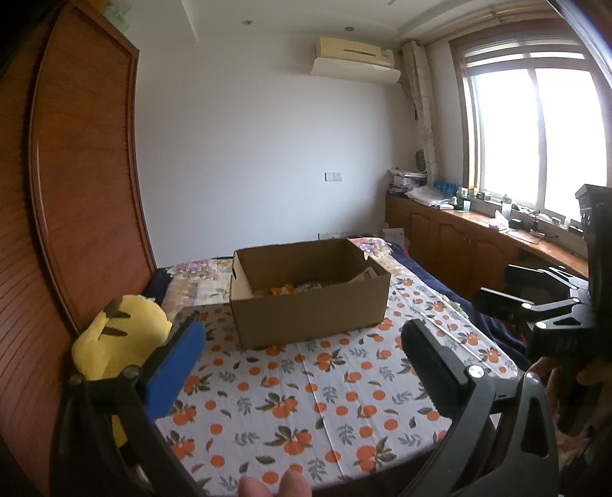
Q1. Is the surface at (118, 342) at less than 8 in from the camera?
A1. Nope.

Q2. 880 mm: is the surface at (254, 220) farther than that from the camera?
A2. Yep.

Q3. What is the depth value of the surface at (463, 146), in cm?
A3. The depth is 156.5 cm.

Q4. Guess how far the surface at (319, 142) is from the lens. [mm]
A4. Approximately 2023 mm.

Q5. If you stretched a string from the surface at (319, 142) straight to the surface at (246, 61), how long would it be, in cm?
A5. It's about 109.0 cm.

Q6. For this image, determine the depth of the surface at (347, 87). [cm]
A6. It's roughly 185.1 cm from the lens.

